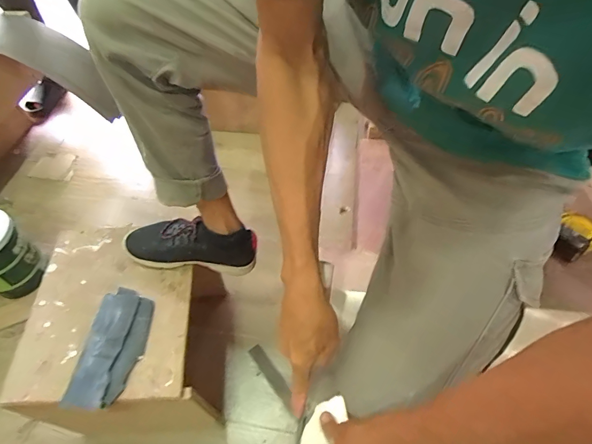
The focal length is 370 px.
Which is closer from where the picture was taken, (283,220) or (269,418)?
(283,220)

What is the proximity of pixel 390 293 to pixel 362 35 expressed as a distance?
0.30 meters

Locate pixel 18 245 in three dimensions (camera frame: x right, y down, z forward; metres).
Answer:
(-0.764, 0.066, 0.957)

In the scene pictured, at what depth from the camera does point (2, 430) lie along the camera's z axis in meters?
0.87

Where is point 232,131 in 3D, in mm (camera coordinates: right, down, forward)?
(-249, -348, 1410)

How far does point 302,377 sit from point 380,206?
37.5 cm

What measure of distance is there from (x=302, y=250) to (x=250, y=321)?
26.43 inches

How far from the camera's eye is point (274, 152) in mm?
368

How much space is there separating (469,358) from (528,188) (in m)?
0.18

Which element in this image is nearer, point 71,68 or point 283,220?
point 283,220

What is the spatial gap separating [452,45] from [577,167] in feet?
0.73

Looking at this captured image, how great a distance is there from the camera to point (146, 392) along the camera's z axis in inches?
23.07

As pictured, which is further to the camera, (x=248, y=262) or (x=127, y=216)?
(x=127, y=216)

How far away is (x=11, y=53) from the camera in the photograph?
3.995ft

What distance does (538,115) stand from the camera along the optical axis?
24.7cm

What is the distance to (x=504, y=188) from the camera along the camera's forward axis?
399 millimetres

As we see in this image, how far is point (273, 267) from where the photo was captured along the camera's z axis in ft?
3.51

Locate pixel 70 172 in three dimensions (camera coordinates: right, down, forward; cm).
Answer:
(-86.8, -19.0, 135.0)

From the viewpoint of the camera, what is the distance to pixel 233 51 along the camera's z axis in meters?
0.44

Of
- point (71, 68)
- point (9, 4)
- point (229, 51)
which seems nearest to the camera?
point (229, 51)

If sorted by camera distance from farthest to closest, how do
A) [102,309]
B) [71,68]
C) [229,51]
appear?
[71,68], [102,309], [229,51]

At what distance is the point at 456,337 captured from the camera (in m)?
0.38

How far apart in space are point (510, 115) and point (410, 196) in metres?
0.17
